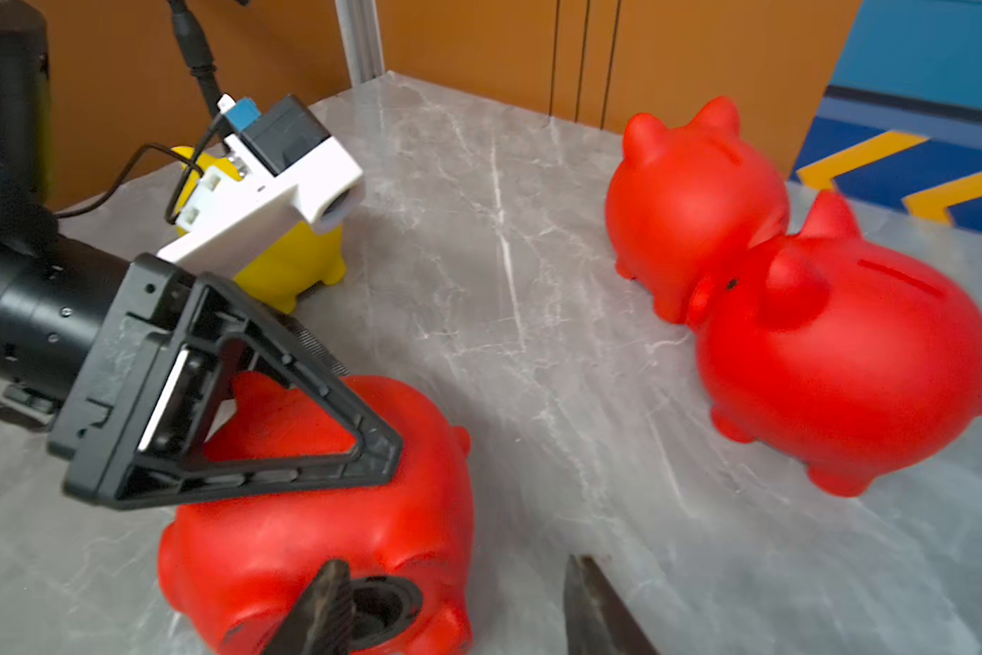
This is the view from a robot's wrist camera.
Is the gripper to the left of the red piggy bank at (x=851, y=356) in the image? Answer yes or no. Yes.
How far does the hand have to reach forward to get level with the red piggy bank at (x=851, y=356)? Report lengths in cm. Approximately 10.6 centimetres.
